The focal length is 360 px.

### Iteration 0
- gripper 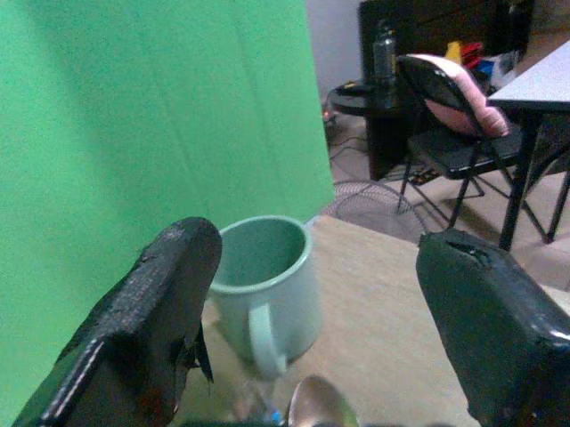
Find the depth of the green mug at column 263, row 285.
0.226m
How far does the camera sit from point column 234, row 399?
0.252m
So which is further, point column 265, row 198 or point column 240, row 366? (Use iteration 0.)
point column 265, row 198

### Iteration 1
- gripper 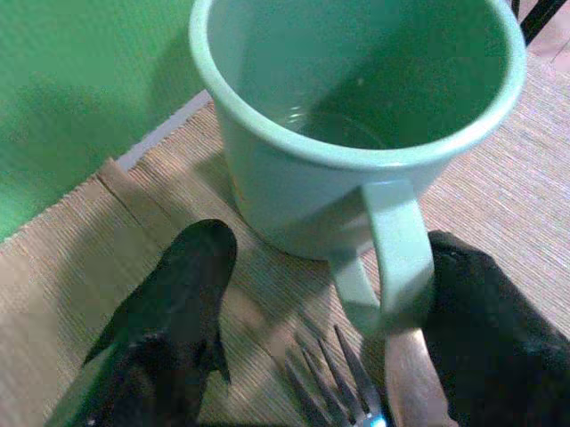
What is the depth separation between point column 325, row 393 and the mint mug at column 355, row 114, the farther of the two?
0.031m
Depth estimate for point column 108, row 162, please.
0.160m
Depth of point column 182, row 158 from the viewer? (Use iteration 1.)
0.163m
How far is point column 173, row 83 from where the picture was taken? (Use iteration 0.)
0.254m
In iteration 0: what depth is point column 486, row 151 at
1.086m
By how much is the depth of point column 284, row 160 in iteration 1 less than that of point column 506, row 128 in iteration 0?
1.115m
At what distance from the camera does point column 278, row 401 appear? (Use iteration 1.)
0.128m
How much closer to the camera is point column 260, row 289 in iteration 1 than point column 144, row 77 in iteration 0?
0.093m
